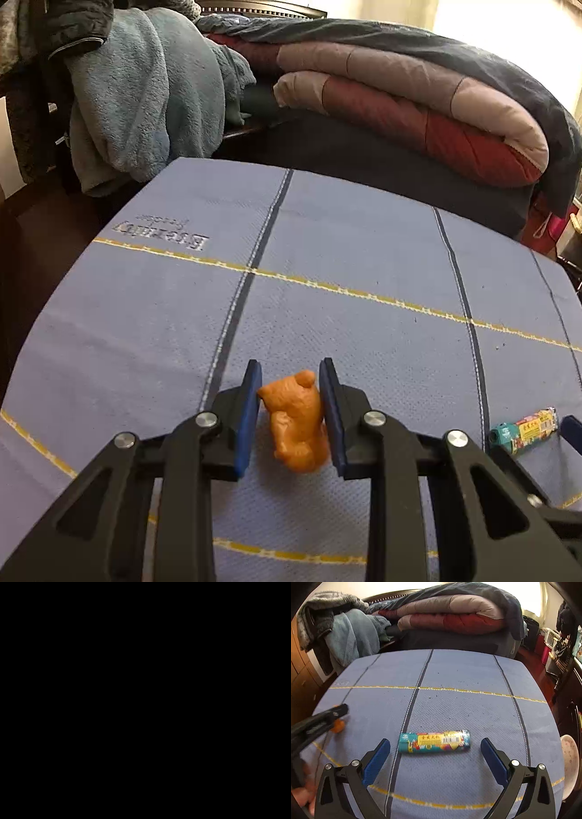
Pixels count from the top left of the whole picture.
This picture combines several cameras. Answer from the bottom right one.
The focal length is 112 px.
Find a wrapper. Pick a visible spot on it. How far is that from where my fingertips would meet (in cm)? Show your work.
Where the fingertips would meet: at (435, 738), depth ≈ 12.9 cm
Wrapper: at (434, 741), depth ≈ 11.3 cm
Forward = object depth − fingertip depth = 11.3 − 12.9 = -1.6 cm
Right of the fingertips ≈ -0.1 cm
Down from the fingertips ≈ -0.1 cm
Straight-line distance = √(forward² + right² + down²) = √((-1.6)² + (-0.1)² + (-0.1)²) = 1.6 cm
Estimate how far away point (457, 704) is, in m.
0.155
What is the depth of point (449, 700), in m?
0.161
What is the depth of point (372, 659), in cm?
28.2
